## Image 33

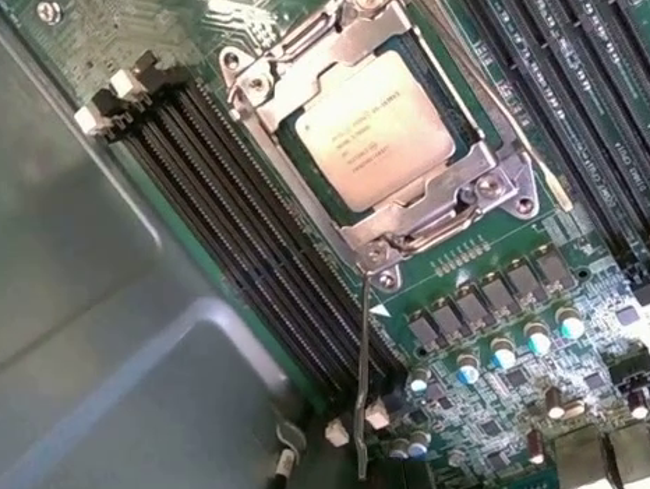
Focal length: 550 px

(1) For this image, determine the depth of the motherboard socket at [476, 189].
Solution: 0.177 meters
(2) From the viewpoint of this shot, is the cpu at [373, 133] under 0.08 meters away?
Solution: no
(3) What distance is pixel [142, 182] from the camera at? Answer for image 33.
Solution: 0.217 meters
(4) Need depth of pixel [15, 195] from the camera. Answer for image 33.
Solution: 0.178 meters
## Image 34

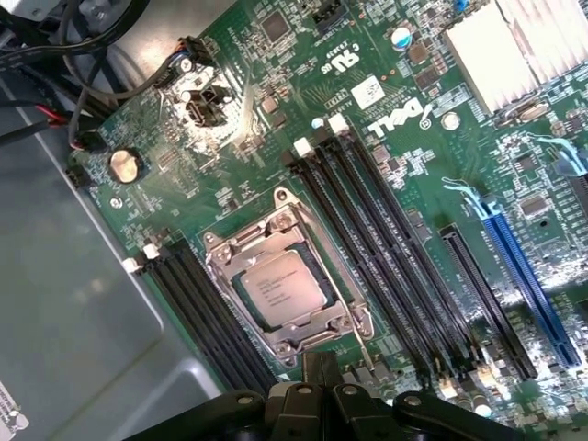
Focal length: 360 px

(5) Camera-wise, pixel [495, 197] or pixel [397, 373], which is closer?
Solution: pixel [495, 197]
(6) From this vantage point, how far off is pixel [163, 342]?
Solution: 0.242 meters
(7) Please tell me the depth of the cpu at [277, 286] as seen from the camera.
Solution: 0.212 meters
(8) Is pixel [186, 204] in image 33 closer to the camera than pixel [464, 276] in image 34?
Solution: no
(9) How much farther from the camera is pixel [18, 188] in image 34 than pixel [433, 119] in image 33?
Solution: 0.035 meters
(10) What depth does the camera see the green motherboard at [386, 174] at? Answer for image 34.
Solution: 0.186 meters
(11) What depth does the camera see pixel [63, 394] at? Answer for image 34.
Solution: 0.177 meters
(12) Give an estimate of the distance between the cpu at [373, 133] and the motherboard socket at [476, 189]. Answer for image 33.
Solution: 0.038 meters
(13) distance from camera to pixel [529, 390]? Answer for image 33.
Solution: 0.206 meters
